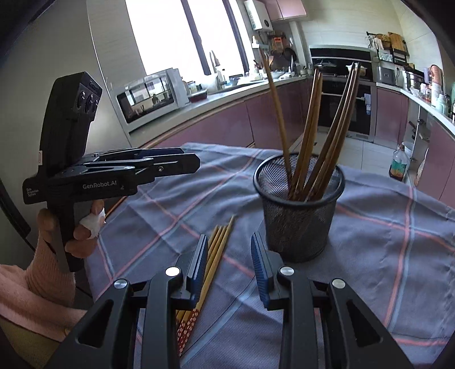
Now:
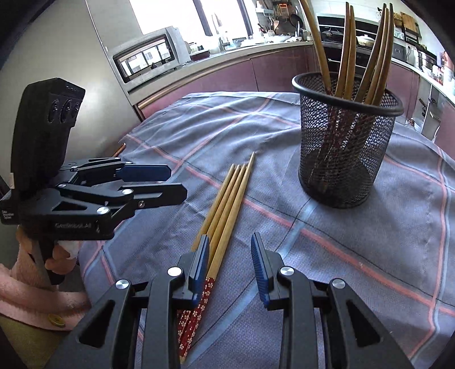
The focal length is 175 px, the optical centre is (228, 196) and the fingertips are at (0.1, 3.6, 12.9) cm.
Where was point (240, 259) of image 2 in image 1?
[217, 298]
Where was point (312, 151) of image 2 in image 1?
[273, 218]
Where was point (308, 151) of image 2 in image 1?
[270, 217]
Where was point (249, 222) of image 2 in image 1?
[225, 272]
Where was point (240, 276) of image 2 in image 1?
[216, 309]
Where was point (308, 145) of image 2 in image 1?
[271, 212]
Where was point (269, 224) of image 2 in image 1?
[239, 274]
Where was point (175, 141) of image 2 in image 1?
[172, 198]
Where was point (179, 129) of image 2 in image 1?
[175, 184]
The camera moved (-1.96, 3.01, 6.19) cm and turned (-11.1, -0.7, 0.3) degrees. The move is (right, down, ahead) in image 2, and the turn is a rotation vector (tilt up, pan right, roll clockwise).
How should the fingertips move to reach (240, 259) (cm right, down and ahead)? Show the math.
Same point in image 1: (217, 298)
Lens distortion: too large to triangulate
Depth by eye ≈ 13.4 cm
Right of the camera ≈ 1.0 cm
Down from the camera ≈ 5.0 cm
Offset = (right, down, depth) - fingertips = (1.0, 5.0, 13.4) - (0.1, 3.6, 12.9) = (0.9, 1.4, 0.5) cm
If I closed now, would that point be between the fingertips? maybe
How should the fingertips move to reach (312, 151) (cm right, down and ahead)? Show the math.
Same point in image 1: (273, 218)
Lens distortion: too large to triangulate
Depth by eye ≈ 12.4 cm
Right of the camera ≈ 6.6 cm
Down from the camera ≈ -3.5 cm
Offset = (right, down, depth) - fingertips = (6.6, -3.5, 12.4) - (0.1, 3.6, 12.9) = (6.5, -7.1, -0.5) cm
If I closed now, would that point be between the fingertips? no
